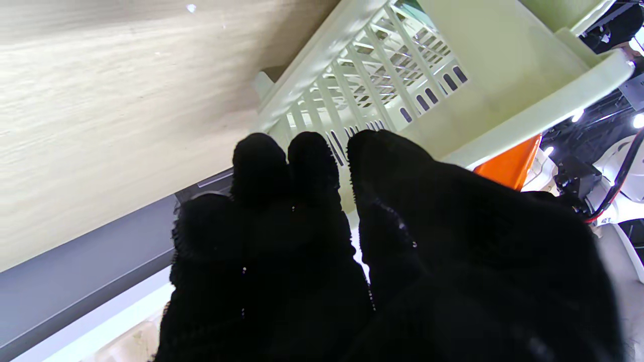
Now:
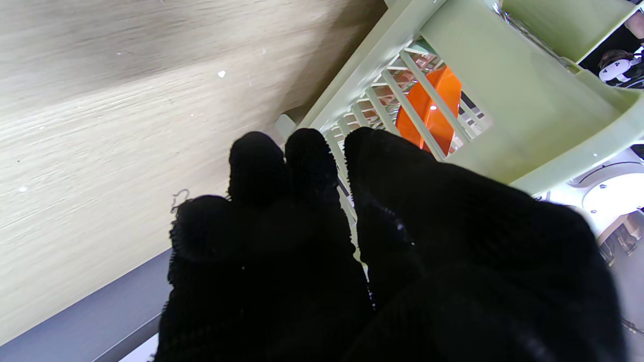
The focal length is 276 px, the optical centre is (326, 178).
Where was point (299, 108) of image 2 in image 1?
[278, 67]
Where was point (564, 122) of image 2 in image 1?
[538, 76]
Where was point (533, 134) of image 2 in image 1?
[506, 88]
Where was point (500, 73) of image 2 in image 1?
[481, 26]
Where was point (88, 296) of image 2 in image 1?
[46, 255]
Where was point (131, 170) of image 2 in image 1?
[87, 110]
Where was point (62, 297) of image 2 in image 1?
[14, 252]
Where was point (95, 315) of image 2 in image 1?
[53, 275]
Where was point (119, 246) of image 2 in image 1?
[79, 200]
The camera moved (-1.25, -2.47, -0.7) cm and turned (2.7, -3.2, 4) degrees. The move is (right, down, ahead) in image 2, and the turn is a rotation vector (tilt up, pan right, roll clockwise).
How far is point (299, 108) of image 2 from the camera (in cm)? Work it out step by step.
Match in image 1: (278, 67)
Lens distortion: small
Without the rotation = (278, 67) rotated by (-2.7, 3.2, -4) degrees = (287, 86)
Parallax in y = 86 - 108 = -22 px
Pixels from centre = 86 - 178 = -92 px
Depth = (focal length × move down - pixels from centre × move ahead) / parallax = (276 × (-2.47) - (-92) × (-0.7)) / (-22) = (-681.72 - 64.4) / (-22) = -746.12 / (-22) = 33.9 cm
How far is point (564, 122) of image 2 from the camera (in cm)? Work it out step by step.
Match in image 1: (538, 76)
Lens distortion: small
Without the rotation = (538, 76) rotated by (-2.7, 3.2, -4) degrees = (552, 71)
Parallax in y = 71 - 122 = -51 px
Pixels from centre = 71 - 178 = -107 px
Depth = (focal length × move down - pixels from centre × move ahead) / parallax = (276 × (-2.47) - (-107) × (-0.7)) / (-51) = (-681.72 - 74.9) / (-51) = -756.62 / (-51) = 14.8 cm
